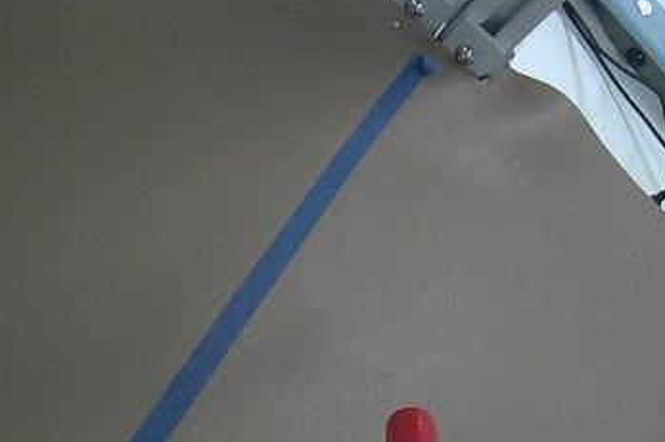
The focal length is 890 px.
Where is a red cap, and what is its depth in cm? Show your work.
Position in the image: (411, 427)
Edge pixels: (388, 439), (437, 439)
Size in the image = 437 − 388 = 49 px
Real size ≈ 1.2 cm
Distance = focal length × real size / size in the image = 890 × 1.2 / 49 = 21.8 cm
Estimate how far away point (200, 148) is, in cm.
34.6
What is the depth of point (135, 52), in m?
0.347
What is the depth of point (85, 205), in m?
0.312
